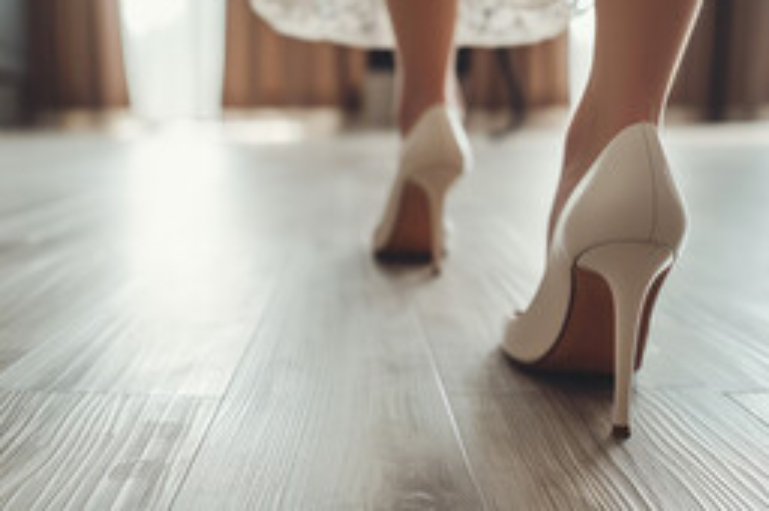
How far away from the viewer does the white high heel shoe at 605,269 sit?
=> 53.5 centimetres
